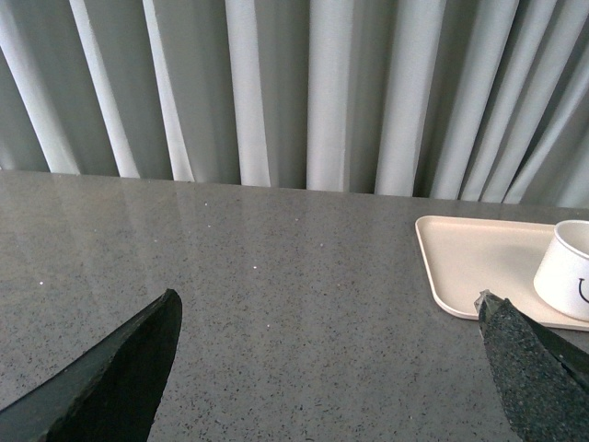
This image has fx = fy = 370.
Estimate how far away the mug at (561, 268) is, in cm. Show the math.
Real size ≈ 10.4 cm
Opposite edges: (561, 222), (561, 312)
Apparent size = 312 − 222 = 90 px
Distance from the camera = focal length × real size / apparent size = 370 × 10.4 / 90 = 42.8 cm
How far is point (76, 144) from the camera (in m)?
0.739
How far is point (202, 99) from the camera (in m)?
0.655
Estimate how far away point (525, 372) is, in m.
0.081
